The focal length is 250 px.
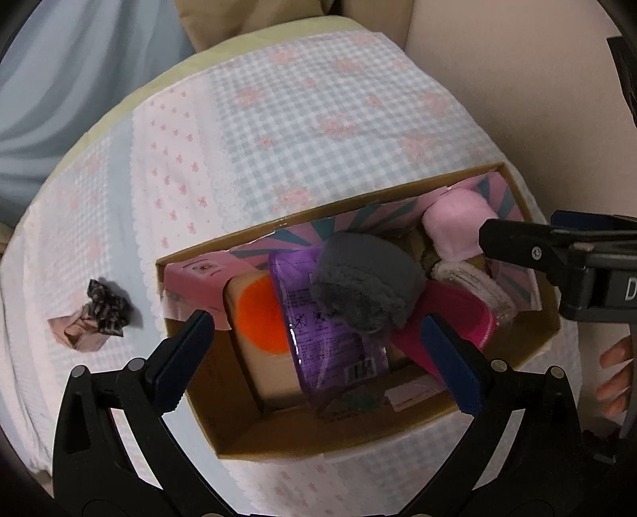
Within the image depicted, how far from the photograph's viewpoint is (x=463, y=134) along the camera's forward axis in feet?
0.94

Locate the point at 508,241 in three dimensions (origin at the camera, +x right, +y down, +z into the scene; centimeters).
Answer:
(8.1, -0.1, 8.2)

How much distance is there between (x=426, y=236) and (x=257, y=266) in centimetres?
17.7

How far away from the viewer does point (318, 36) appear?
14.13 inches

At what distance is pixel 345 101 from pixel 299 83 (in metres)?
0.08

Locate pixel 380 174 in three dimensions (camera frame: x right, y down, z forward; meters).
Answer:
(0.073, -0.083, 0.278)

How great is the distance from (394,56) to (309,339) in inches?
18.18

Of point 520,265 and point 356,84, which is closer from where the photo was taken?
point 520,265

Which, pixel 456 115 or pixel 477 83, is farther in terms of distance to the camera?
pixel 477 83

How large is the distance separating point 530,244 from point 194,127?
16.33 inches

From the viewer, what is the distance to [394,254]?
0.604 feet

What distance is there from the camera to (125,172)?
31.3 centimetres

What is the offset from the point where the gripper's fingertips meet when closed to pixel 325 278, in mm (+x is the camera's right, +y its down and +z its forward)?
(6, -10, 52)

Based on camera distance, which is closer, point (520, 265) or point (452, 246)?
point (520, 265)

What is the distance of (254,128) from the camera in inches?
12.15

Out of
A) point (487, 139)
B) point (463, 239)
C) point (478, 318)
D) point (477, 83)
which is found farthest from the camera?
point (477, 83)

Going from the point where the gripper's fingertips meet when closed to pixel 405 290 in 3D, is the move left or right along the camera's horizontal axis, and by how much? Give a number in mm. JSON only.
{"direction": "right", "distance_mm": 67}

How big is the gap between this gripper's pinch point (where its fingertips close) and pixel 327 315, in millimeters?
73

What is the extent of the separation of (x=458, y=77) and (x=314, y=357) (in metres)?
0.64

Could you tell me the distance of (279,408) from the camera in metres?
0.22

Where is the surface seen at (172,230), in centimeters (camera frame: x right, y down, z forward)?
(-19.1, -1.8, 28.1)

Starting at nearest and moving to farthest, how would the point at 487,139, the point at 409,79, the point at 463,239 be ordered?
the point at 463,239 < the point at 487,139 < the point at 409,79

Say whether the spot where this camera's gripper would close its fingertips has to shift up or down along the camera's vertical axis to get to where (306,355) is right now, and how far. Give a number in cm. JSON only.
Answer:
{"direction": "down", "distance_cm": 6.2}

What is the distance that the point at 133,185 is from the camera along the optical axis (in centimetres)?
30.4

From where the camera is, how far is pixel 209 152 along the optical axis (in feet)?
1.00

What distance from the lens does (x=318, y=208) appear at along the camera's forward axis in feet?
0.55

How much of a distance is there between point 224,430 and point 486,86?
2.287 ft
